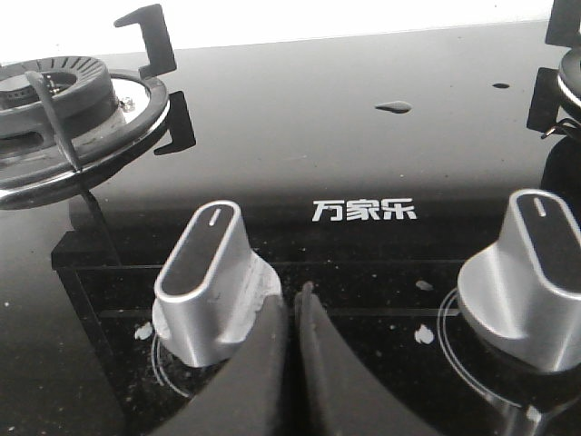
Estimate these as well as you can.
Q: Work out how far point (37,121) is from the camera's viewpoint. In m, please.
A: About 0.260 m.
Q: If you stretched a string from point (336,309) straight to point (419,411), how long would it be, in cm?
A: About 4.3 cm.
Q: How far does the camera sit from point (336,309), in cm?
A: About 15.7 cm.
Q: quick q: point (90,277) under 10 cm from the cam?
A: No.
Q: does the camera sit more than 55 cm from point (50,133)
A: No.
